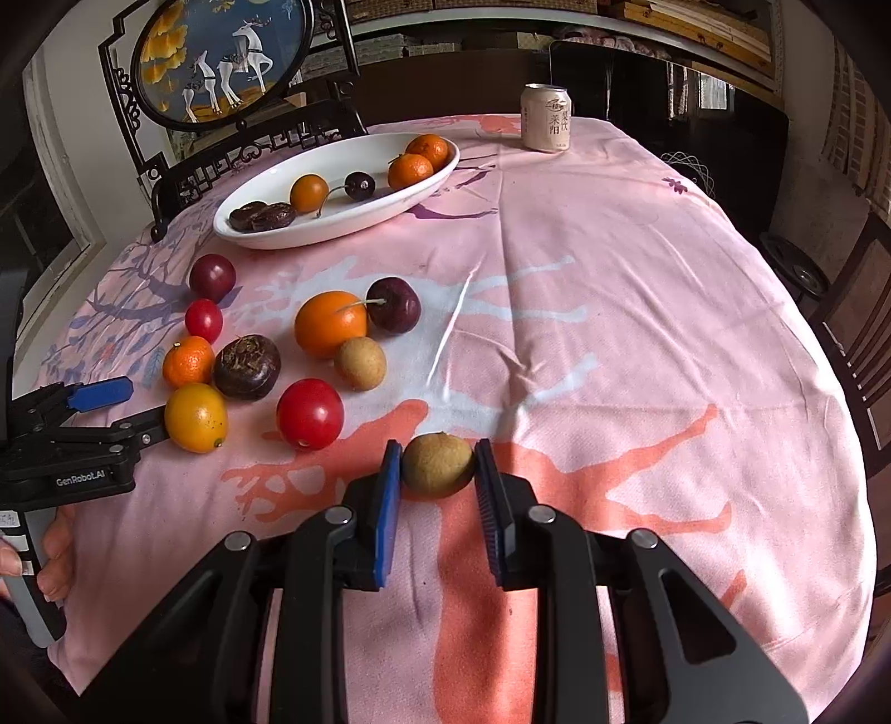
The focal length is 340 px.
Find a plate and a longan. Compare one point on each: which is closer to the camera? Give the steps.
Plate: at (279, 237), depth ≈ 22.1 cm
Longan: at (437, 464), depth ≈ 11.1 cm
Depths: 11.1 < 22.1
Closer to the camera: longan
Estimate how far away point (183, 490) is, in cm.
13.6
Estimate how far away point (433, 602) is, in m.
0.103
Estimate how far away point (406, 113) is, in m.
0.937
